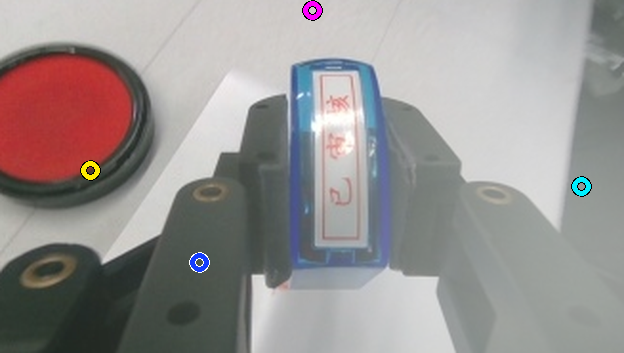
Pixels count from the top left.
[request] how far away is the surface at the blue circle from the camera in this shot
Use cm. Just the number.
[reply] 6.1
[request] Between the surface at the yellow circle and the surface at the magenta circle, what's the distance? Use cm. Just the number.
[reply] 13.4
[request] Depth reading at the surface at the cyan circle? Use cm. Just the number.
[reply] 21.0
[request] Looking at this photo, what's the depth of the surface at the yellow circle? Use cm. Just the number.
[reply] 14.8
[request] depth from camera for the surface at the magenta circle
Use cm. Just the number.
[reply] 21.4
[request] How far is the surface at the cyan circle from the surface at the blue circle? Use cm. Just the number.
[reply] 21.2
